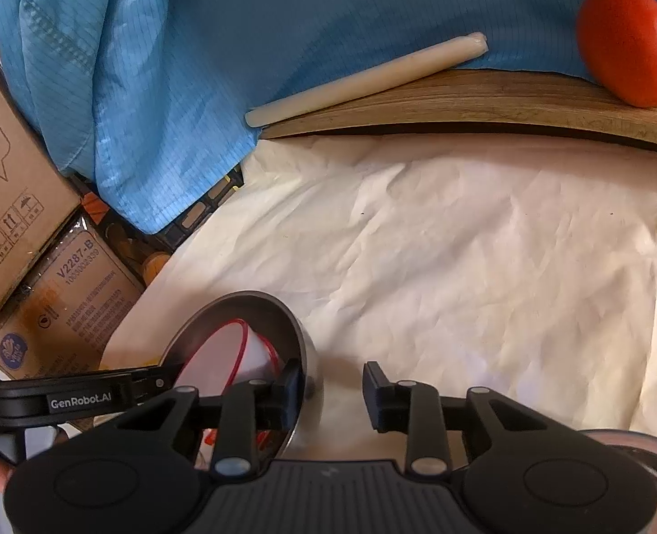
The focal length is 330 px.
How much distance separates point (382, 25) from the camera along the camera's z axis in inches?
8.58

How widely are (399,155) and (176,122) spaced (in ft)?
0.722

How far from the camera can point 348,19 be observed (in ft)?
0.719

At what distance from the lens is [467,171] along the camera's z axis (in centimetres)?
22.1

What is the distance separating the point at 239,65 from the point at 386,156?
168mm

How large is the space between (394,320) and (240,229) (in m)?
0.209

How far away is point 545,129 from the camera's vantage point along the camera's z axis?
17.2cm

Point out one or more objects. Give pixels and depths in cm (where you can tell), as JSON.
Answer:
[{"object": "pale stick", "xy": [363, 79], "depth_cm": 23.0}, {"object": "wooden board", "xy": [485, 106], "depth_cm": 16.8}, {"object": "steel bowl", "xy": [259, 309]}]

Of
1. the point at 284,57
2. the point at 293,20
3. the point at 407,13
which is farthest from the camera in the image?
the point at 284,57

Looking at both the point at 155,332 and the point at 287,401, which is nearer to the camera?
the point at 287,401

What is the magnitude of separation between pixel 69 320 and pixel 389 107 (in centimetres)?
37.2

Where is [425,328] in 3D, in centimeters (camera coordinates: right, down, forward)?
(5.3, 3.3, 17.5)

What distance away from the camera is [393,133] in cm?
28.5

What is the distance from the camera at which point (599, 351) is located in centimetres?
11.6

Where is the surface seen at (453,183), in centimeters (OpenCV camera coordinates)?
(9.0, -6.1, 22.5)

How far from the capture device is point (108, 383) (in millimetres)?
138

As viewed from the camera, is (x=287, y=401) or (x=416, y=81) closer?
(x=287, y=401)

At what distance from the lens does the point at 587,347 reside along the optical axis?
0.121 meters
